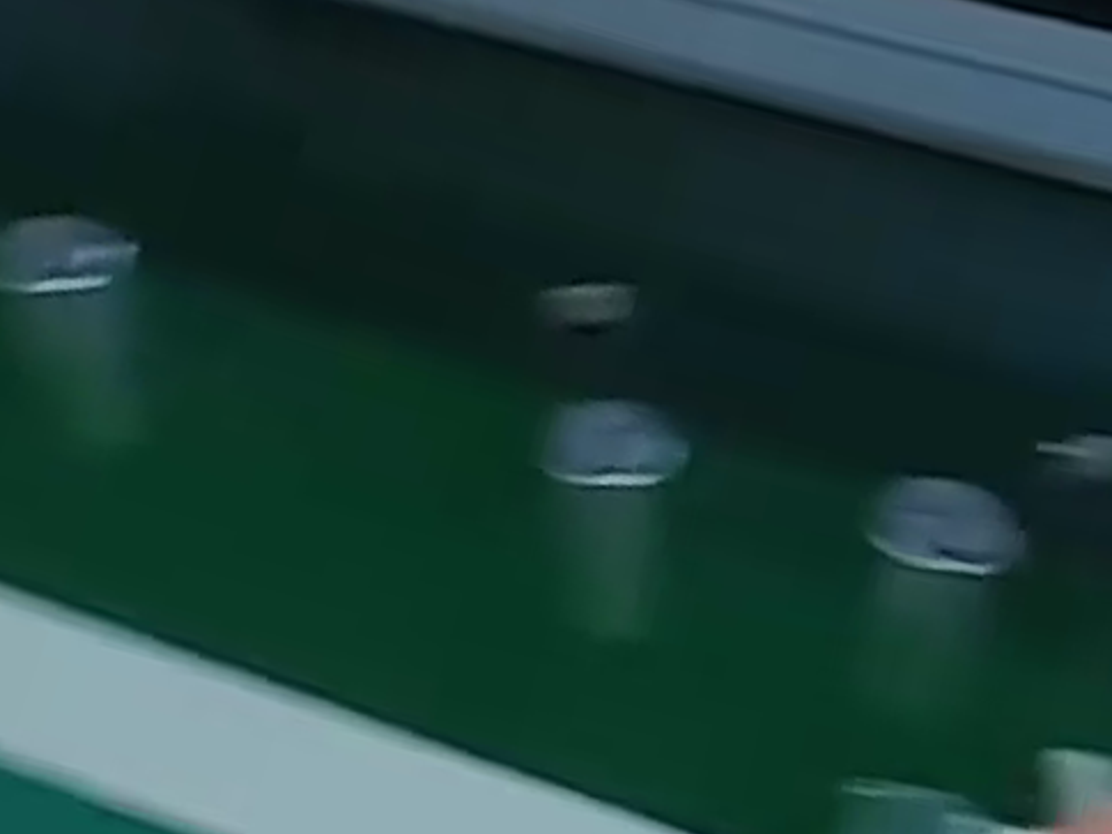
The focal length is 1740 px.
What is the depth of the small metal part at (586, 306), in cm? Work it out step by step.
Edge pixels: (536, 311), (637, 303)
True span ~ 3.2 cm
Apparent span = sqrt((637 - 536)**2 + (311 - 303)**2) = 101 px
Depth = focal length * true span / apparent span = 1740 * 3.2 / 101 = 55.1 cm
